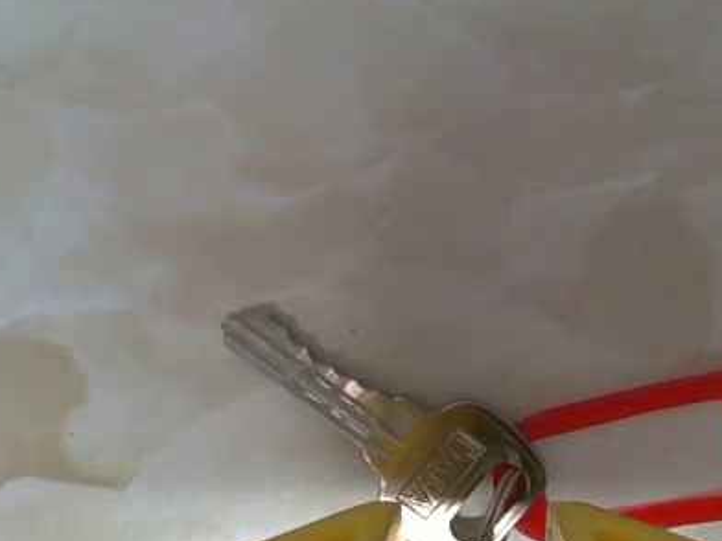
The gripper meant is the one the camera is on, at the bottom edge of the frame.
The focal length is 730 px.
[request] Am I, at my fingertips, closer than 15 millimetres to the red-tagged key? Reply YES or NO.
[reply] NO.
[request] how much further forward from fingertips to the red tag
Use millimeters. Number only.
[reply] 19
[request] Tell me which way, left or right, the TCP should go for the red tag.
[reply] right
